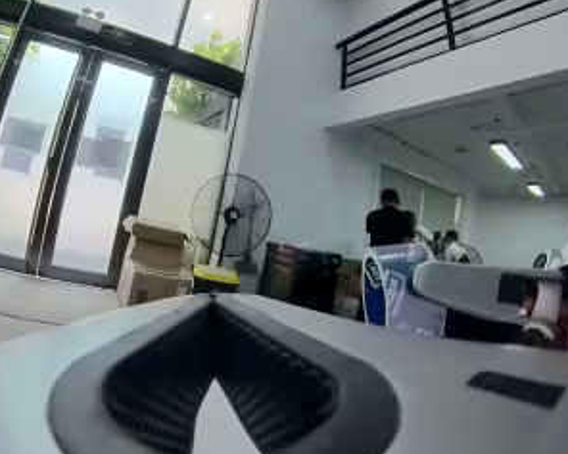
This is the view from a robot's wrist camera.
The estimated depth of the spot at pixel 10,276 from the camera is 6.4 ft.
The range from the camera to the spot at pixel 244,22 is 10.4 ft.
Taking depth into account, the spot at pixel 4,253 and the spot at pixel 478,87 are 15.3 ft apart.
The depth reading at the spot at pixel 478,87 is 7.5 ft.
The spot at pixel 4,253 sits 6.6 ft from the camera.
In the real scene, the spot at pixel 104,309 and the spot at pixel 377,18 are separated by 15.2 ft, point to point.
